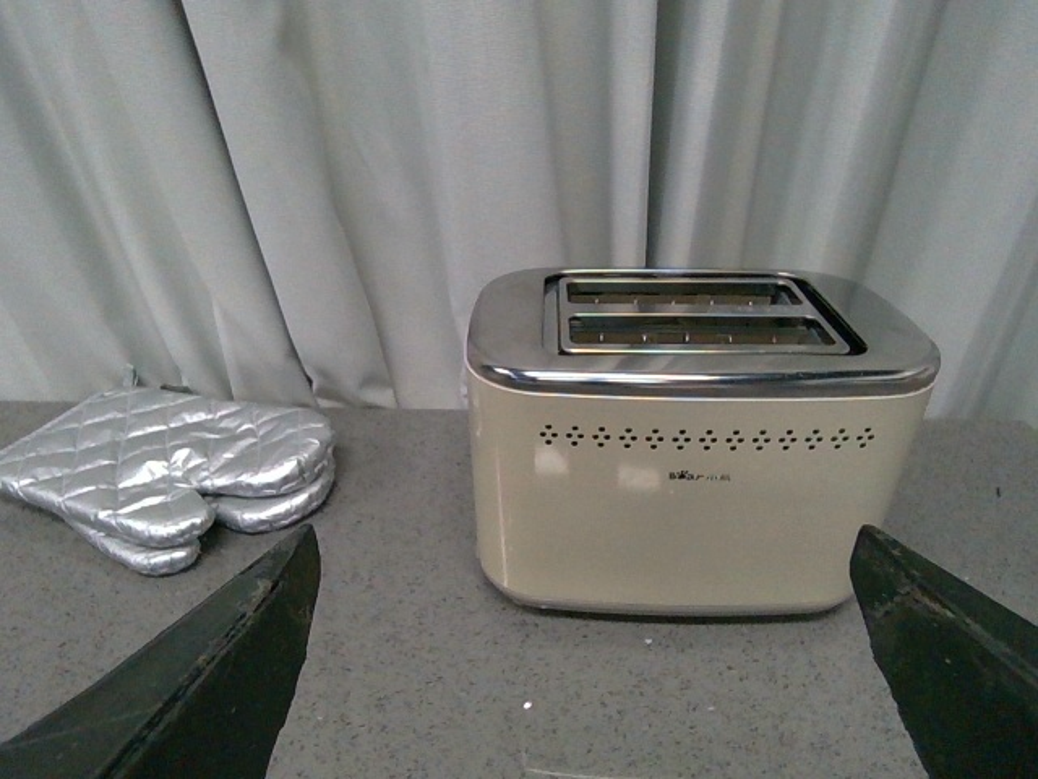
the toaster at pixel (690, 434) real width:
0.236 m.
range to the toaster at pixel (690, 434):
0.328 m.
